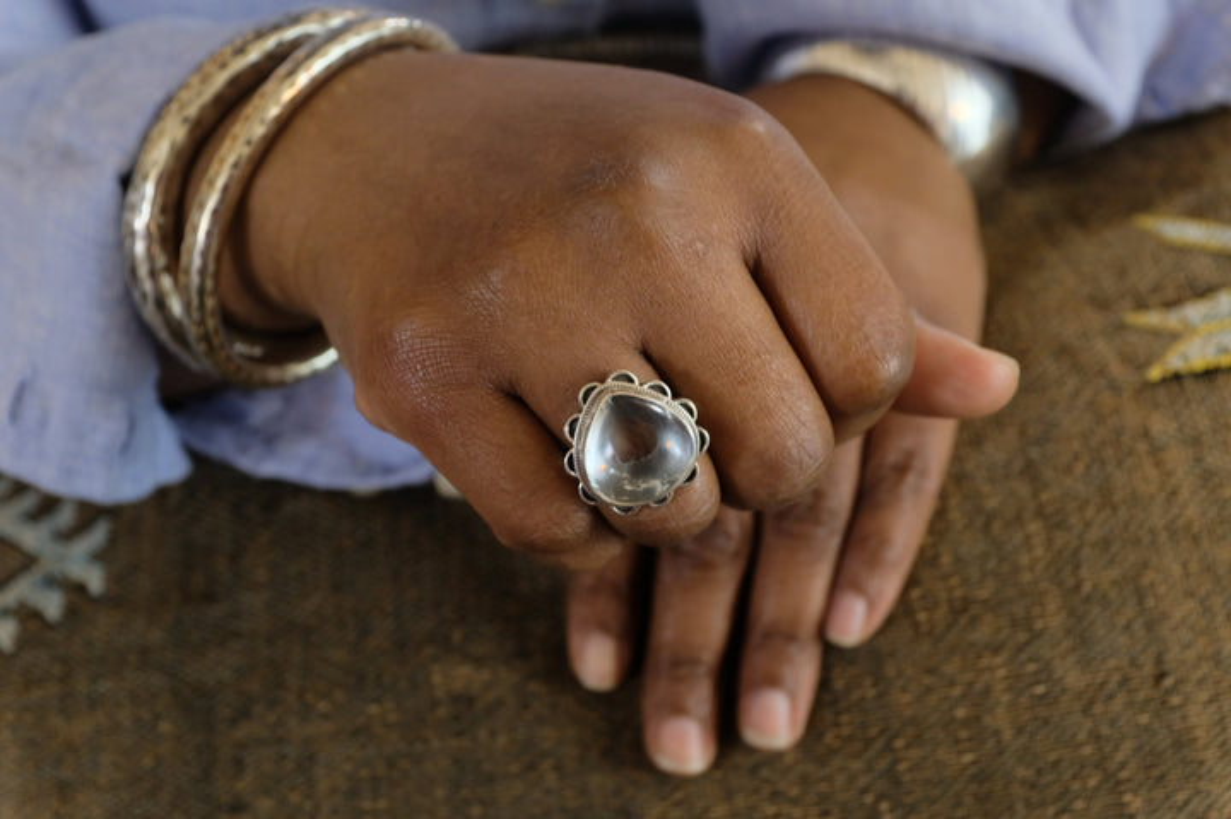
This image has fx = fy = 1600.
Across, is the stacked bangle seen at x=226, y=178 bigger than 4.6 cm?
(A) No (B) Yes

B

Which is further off, the stacked bangle seen at x=226, y=178 or the wide silver cuff bracelet?
(A) the wide silver cuff bracelet (B) the stacked bangle

A

How much jaw opening does the silver ring require?
(A) 2.0 cm (B) 4.3 cm

A

